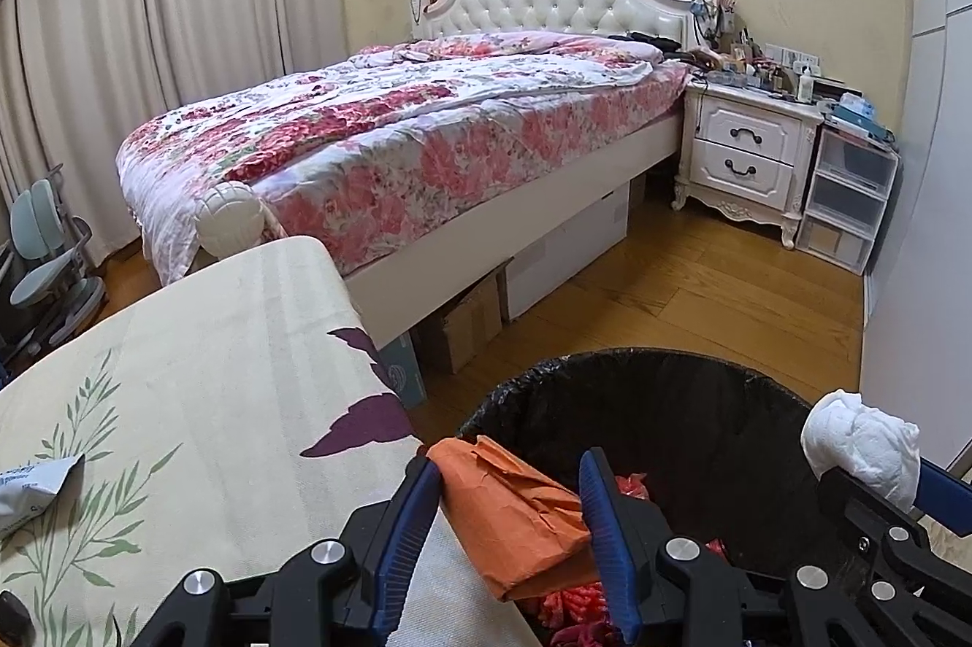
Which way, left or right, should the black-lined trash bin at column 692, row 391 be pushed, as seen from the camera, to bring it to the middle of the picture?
left
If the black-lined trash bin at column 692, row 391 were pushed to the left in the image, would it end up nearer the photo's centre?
yes
